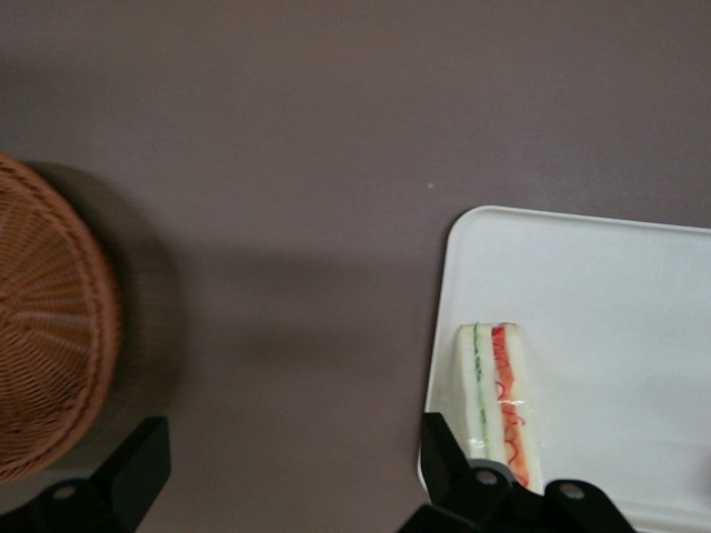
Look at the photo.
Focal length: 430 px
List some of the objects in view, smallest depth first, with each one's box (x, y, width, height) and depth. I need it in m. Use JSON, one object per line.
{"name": "wrapped sandwich", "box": [448, 324, 95, 168], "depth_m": 0.286}
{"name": "white tray", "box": [425, 207, 286, 325], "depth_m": 0.364}
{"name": "brown wicker basket", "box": [0, 154, 121, 328], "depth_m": 0.392}

